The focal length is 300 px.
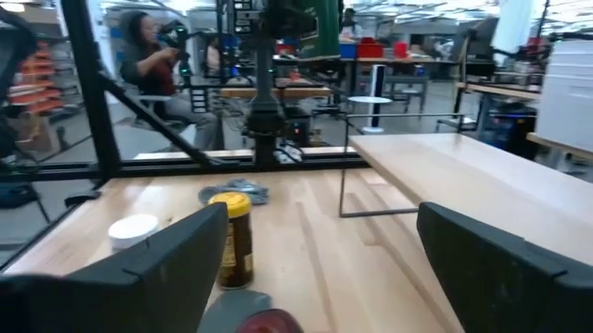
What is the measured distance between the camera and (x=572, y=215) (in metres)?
0.242

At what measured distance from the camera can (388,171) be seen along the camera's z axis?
338 millimetres

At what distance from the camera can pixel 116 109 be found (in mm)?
683

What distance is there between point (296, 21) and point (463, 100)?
3.905 meters

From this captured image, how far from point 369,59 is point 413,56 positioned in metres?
0.674

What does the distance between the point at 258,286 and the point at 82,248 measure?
0.900 feet

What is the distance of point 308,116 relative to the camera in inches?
120.53

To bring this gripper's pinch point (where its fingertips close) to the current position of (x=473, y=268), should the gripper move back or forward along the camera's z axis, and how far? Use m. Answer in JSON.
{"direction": "back", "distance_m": 0.031}

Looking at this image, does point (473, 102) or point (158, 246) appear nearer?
point (158, 246)

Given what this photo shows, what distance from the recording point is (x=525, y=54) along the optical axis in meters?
3.258

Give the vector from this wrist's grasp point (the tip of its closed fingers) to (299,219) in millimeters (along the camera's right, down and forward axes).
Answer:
(-4, 72, 409)

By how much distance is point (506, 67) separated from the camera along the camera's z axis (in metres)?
3.397

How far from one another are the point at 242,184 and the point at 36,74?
12.399 feet

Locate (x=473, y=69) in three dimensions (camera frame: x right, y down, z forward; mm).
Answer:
(2114, -1161, 3575)

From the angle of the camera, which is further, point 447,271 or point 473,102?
point 473,102

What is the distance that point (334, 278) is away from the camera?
38.3 cm

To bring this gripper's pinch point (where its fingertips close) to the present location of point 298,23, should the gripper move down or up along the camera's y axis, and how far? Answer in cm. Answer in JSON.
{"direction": "up", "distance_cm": 20.1}

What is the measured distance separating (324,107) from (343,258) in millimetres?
3642

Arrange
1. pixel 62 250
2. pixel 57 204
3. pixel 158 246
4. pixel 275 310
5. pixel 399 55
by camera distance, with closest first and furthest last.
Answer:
pixel 158 246, pixel 275 310, pixel 62 250, pixel 57 204, pixel 399 55

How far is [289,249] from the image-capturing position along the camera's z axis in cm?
44.1

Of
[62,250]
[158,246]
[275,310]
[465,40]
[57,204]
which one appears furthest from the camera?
[465,40]

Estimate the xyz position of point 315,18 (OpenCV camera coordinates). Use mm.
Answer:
(24, -181, 368)

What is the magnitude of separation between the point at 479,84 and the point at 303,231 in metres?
3.729

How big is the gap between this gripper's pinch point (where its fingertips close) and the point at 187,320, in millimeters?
55

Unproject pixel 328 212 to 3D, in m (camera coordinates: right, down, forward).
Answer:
(0.058, 0.082, 0.543)

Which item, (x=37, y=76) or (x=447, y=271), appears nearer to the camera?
(x=447, y=271)

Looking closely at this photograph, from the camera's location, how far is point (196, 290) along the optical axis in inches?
3.17
